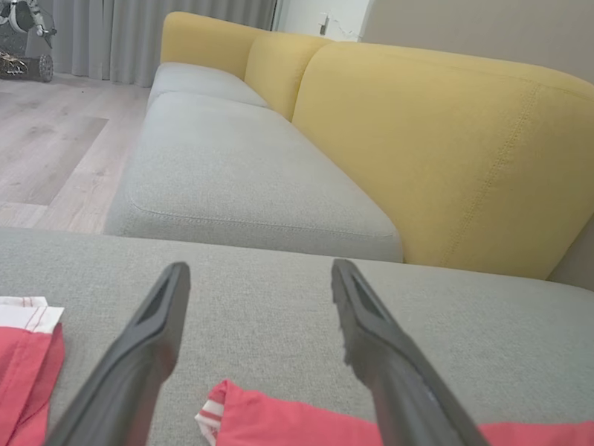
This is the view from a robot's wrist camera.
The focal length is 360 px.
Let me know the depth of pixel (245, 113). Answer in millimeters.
1295 mm.
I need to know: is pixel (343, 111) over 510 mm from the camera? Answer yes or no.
Yes.
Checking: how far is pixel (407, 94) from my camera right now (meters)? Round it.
0.88 m.
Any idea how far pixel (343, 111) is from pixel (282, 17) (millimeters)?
2365 mm.
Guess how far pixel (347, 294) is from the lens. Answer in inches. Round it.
4 in.
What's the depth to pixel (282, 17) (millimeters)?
3080 mm.
